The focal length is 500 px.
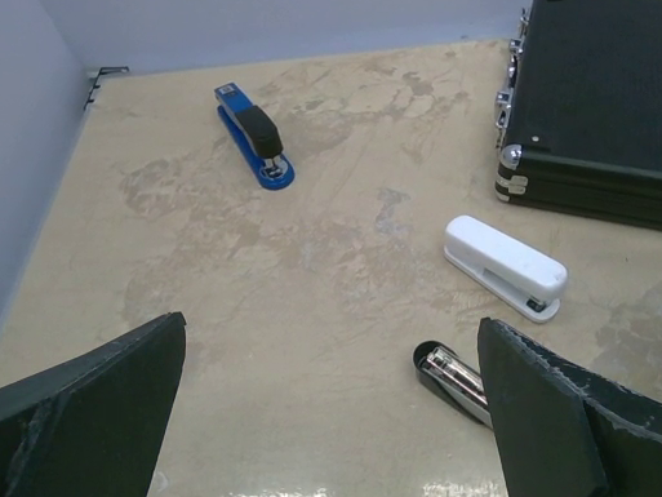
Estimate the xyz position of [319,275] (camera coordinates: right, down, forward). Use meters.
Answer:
(-0.010, 0.024, 0.441)

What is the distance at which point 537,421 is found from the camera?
3.94 inches

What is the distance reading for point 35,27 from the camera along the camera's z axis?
598 millimetres

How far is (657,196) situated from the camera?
391 millimetres

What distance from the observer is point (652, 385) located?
0.349 meters

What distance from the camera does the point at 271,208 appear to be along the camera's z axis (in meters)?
0.493

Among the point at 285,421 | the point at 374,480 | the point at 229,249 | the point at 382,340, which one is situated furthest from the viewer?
the point at 229,249

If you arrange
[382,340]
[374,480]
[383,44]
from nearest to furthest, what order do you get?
[374,480] → [382,340] → [383,44]

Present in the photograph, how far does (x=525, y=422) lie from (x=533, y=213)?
0.380m

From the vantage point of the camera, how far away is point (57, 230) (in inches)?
20.13

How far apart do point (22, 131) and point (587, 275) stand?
1.925ft

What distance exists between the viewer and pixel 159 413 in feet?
0.426

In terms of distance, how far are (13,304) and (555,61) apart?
558 millimetres

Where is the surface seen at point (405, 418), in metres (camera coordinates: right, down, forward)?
(0.054, 0.123, 0.360)

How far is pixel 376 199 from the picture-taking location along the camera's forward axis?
19.02 inches

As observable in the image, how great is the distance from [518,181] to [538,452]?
1.198 feet

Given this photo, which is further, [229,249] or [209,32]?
[209,32]

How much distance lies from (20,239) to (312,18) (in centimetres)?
41.7

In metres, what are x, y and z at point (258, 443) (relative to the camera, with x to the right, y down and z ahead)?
(-0.051, 0.140, 0.364)

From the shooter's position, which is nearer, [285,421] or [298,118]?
[285,421]

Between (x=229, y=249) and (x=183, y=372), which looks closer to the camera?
(x=183, y=372)

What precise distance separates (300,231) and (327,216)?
30mm

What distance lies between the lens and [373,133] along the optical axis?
537 millimetres
